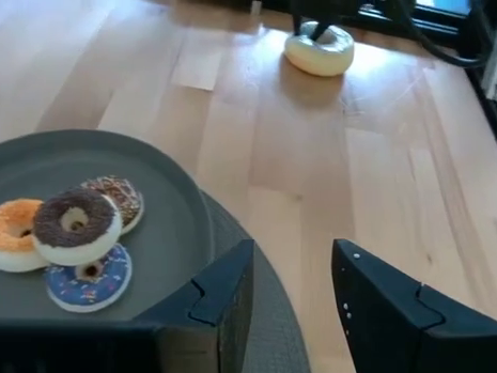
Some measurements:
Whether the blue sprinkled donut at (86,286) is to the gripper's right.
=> no
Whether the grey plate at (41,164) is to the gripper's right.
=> no
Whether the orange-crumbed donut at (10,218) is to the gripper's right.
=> no
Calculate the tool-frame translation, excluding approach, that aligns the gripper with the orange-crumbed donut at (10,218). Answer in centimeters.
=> 16.6 to the left, 3.2 down
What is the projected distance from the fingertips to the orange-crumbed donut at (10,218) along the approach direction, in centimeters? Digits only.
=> 10.3
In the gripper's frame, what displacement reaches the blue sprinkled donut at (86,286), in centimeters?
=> 11.1 to the left, 6.6 down, 7.8 forward
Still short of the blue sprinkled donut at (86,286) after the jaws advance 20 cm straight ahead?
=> no
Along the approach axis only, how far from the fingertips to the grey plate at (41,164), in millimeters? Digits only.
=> 164
